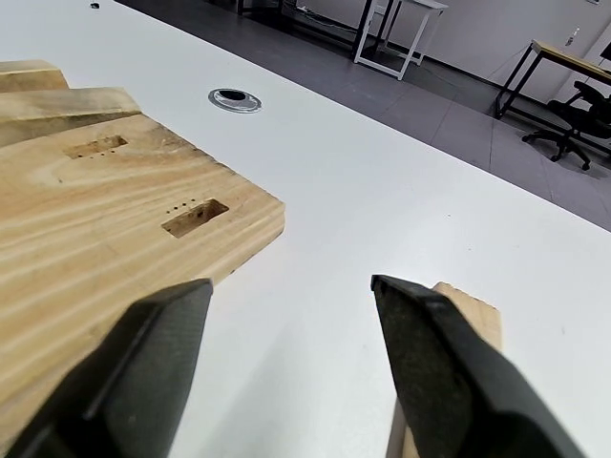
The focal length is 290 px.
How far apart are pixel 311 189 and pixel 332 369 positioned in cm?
16.5

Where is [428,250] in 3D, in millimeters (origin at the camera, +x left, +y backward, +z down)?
(-108, -249, 0)

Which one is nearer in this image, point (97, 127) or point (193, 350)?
point (193, 350)

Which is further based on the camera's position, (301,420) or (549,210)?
(549,210)

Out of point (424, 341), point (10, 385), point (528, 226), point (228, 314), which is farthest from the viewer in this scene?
point (528, 226)

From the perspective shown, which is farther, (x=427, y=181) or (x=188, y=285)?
(x=427, y=181)

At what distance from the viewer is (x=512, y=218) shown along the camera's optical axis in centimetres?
30.9

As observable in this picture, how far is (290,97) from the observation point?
38.1 cm

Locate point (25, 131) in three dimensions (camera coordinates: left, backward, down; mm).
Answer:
(181, -187, -78)

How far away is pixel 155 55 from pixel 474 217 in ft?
1.432

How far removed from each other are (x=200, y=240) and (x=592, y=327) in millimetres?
303

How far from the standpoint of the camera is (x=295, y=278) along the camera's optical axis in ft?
0.646

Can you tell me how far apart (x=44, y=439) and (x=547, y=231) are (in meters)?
0.402

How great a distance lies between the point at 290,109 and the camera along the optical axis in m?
0.363

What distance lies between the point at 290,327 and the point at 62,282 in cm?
11.2

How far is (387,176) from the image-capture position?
1.032ft

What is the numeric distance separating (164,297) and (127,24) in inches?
21.89

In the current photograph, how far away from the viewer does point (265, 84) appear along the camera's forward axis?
389mm

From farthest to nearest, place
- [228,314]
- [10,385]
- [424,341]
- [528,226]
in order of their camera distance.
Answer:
[528,226], [228,314], [10,385], [424,341]

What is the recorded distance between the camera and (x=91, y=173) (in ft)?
0.564

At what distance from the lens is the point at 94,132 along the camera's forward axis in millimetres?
197

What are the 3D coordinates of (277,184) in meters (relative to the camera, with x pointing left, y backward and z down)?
(0.023, -0.261, -0.060)

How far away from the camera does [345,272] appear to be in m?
0.210
